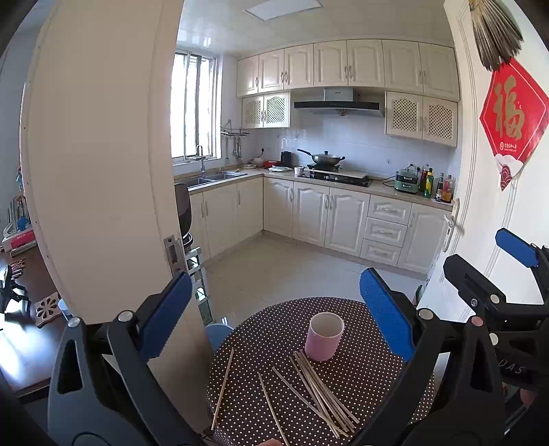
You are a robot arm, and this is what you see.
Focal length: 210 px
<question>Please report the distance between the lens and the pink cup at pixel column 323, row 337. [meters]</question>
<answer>0.380</answer>
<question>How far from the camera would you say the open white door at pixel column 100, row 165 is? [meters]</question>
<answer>0.232</answer>
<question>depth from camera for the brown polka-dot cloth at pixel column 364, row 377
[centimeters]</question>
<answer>34.3</answer>
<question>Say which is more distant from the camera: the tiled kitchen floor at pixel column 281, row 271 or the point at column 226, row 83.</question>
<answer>point at column 226, row 83</answer>
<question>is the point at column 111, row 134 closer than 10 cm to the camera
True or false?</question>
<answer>false</answer>
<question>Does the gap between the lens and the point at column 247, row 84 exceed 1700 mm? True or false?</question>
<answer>true</answer>
